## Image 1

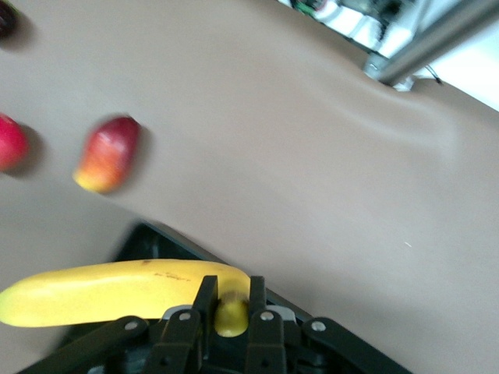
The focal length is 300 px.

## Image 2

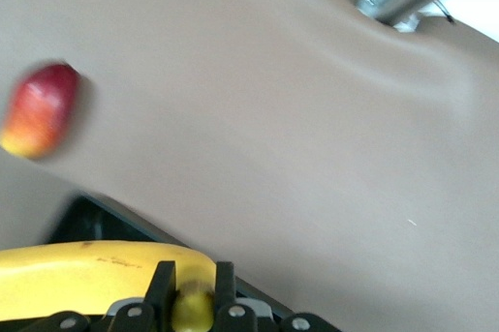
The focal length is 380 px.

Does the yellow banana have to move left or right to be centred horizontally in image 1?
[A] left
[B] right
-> B
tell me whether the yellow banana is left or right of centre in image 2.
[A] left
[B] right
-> A
